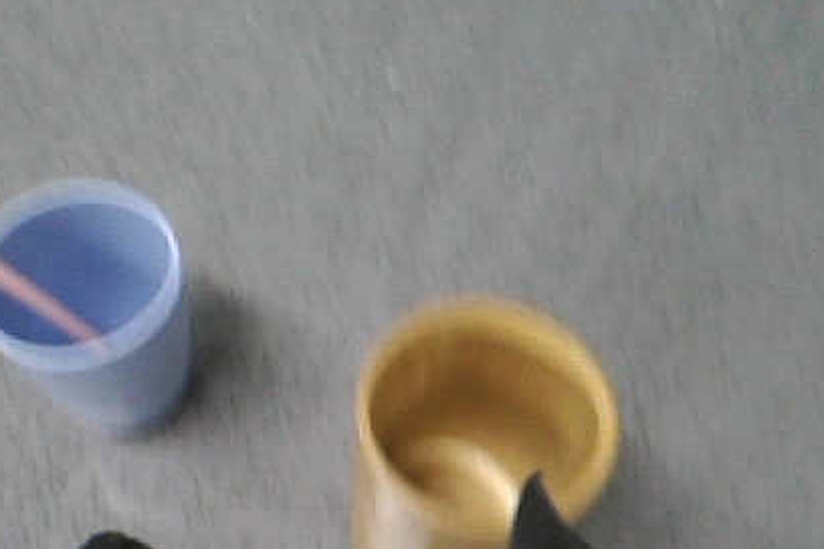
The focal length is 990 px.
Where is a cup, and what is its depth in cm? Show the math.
Pixel: (89, 239)
Edges: (28, 374), (167, 219)
Size in the image = sqrt((167 - 28)^2 + (374 - 219)^2) = 208 px
Real size ≈ 7.7 cm
Depth = focal length * real size / size in the image = 990 * 7.7 / 208 = 36.6 cm
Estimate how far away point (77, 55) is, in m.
0.57
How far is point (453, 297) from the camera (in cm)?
48.4
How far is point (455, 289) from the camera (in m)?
0.49
